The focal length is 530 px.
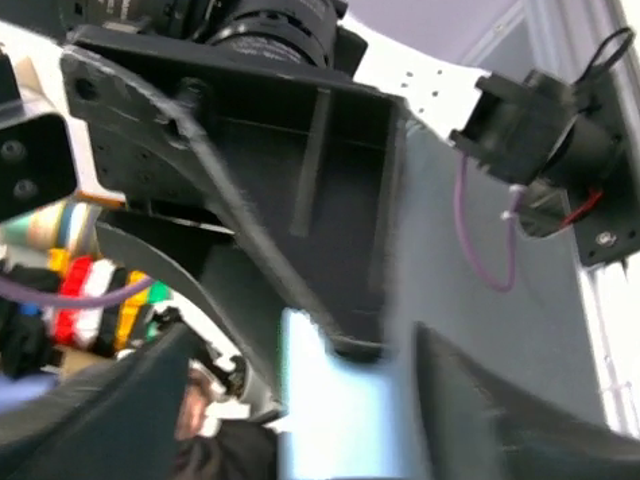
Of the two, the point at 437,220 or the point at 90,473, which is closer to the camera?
the point at 90,473

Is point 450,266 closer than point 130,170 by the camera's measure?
No

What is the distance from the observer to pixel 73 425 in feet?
0.27

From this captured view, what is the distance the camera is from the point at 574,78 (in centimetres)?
56.3

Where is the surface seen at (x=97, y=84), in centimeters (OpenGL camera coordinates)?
(-6.4, 4.4, -15.3)

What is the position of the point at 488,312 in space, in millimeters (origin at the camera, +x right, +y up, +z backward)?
(188, -81, -586)

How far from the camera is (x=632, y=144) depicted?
466mm

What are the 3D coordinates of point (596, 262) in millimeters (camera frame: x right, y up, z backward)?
(245, -20, -466)

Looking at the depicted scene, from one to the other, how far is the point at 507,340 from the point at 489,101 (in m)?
0.25

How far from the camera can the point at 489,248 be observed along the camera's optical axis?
0.61 m

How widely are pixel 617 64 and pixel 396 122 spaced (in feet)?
1.50

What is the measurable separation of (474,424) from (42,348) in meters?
2.23

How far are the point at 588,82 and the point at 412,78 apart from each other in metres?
0.20

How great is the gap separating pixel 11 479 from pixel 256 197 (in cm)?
9.1

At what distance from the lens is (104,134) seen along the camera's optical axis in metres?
0.18

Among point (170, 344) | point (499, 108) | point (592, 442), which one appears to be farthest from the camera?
point (499, 108)

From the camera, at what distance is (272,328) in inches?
6.78

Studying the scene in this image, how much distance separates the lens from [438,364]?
0.12 metres

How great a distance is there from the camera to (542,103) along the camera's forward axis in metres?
0.42

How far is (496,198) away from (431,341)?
0.53 meters

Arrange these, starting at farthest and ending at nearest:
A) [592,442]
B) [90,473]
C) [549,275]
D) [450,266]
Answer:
[450,266]
[549,275]
[90,473]
[592,442]

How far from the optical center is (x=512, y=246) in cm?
55.7

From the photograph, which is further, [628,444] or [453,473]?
[453,473]
